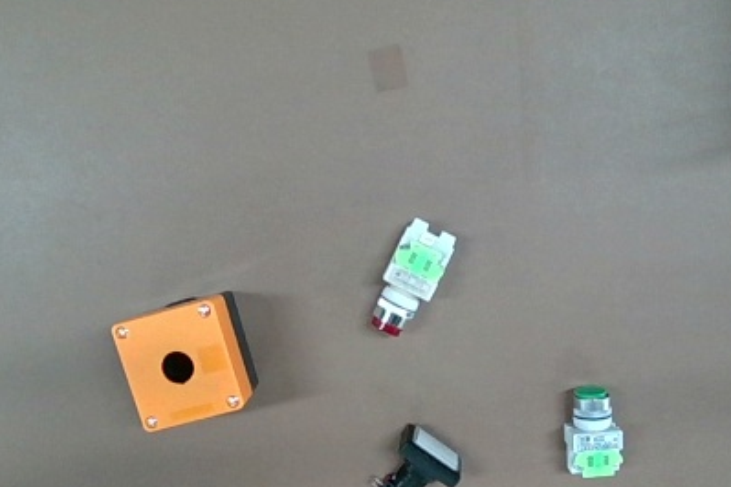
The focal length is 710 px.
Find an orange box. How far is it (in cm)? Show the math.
Location: (184, 352)
Opposite edges: (170, 306), (202, 417)
Size in the image = sqrt((202 - 170)**2 + (417 - 306)**2) = 116 px
True size ~ 7.7 cm
Depth = focal length * true size / size in the image = 710 * 7.7 / 116 = 47.1 cm
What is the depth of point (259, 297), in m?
0.53
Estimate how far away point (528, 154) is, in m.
0.51
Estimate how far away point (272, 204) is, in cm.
51.6
